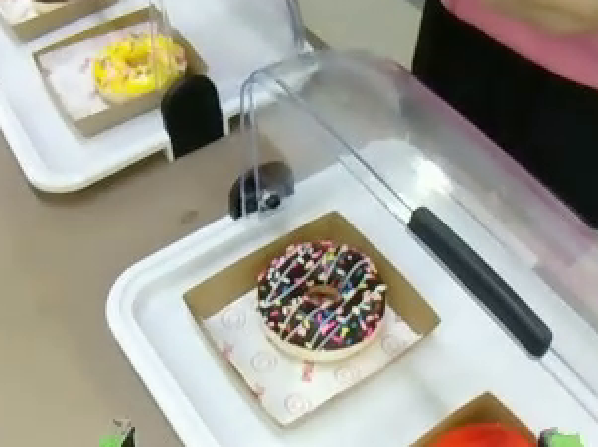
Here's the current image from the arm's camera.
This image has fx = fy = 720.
Operator: How much is the width of the donut seen at (318,295)? [cm] Tell me briefly.
Robot: Maybe 8.8 cm.
Operator: Guess how far the donut seen at (318,295) is from the lens. [cm] Tell me briefly.
Robot: Estimated at 51.9 cm.
